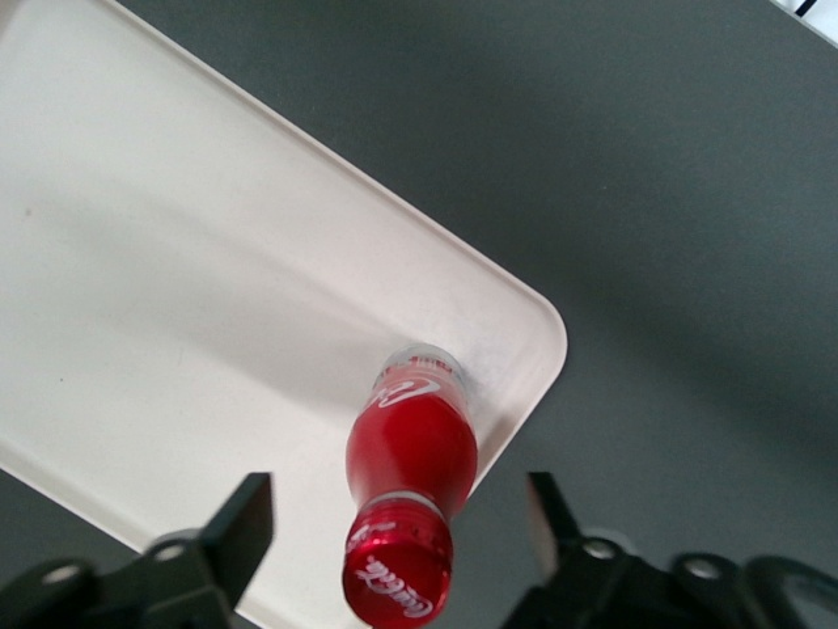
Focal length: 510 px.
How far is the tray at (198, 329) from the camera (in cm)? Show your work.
Physical size ~ 27.2 cm
Edge pixels: (62, 503), (313, 139)
Apparent size = sqrt((313 - 62)**2 + (503 - 139)**2) = 442 px
Distance = focal length * physical size / apparent size = 510 * 27.2 / 442 = 31.4 cm
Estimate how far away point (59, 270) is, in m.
0.294
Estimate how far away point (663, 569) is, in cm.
32.2
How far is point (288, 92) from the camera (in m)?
0.283
